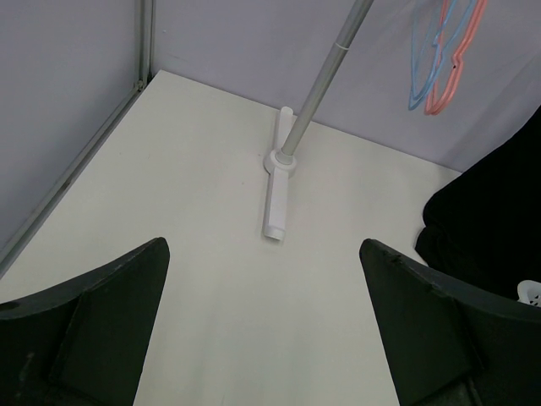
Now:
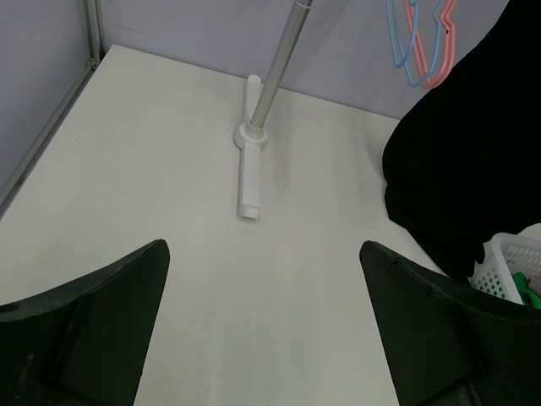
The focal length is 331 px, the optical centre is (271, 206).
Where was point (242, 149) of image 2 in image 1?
[271, 174]
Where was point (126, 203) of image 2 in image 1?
[159, 214]
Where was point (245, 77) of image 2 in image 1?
[279, 108]
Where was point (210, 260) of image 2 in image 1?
[233, 276]
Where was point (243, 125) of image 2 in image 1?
[274, 152]
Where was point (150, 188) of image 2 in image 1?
[183, 202]
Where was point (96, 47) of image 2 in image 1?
[145, 71]
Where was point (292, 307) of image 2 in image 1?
[309, 330]
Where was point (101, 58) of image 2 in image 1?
[148, 82]
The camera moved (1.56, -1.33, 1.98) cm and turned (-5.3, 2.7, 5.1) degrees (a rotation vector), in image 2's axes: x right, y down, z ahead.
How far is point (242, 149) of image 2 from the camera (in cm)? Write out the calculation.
Same point in image 1: (271, 174)
Lens distortion: small
Without the rotation = (271, 174) rotated by (5.3, -2.7, -5.1) degrees = (251, 144)
Shift in x = 251 − 242 = 9 px, too small to triangulate
Depth by eye ≈ 59.2 cm
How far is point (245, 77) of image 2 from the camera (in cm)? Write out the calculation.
Same point in image 1: (279, 108)
Lens distortion: small
Without the rotation = (279, 108) rotated by (5.3, -2.7, -5.1) degrees = (253, 74)
Shift in x = 253 − 245 = 8 px, too small to triangulate
Depth by eye ≈ 74.4 cm
